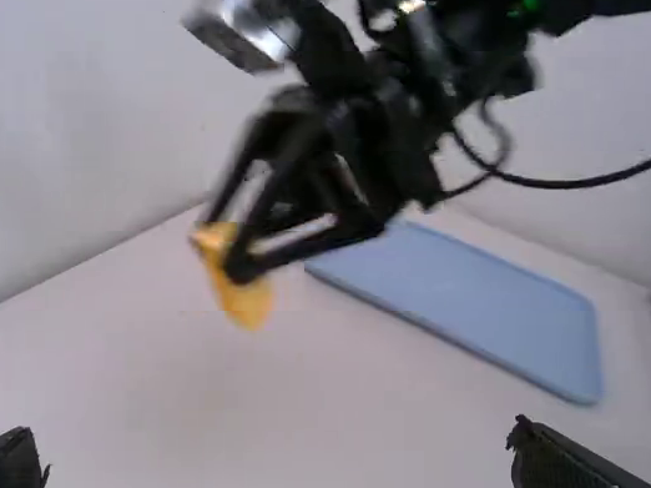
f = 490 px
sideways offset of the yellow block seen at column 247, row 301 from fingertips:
14 millimeters to the left
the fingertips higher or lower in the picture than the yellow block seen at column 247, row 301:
lower
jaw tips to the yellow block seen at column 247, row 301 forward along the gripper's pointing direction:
146 millimeters
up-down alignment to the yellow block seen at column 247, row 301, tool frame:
48 millimeters down
